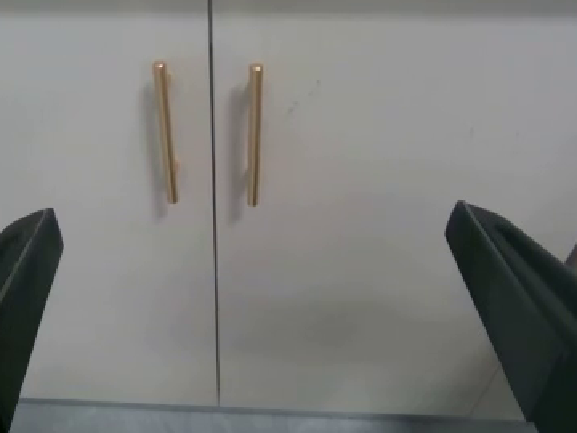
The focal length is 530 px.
(1) Along the viewing direction, how far away is the cabinet doors at pixel 76,287? Reply in plain English.
Solution: Roughly 571 millimeters from the viewpoint.
(2) Give me the range from the camera to the spot at pixel 249,390. Reply in plain English.
Solution: Around 741 millimeters.
(3) Q: distance between the spot at pixel 547,105 and the cabinet doors at pixel 76,287? Reply in plain English.
Solution: Straight line: 500 millimeters.
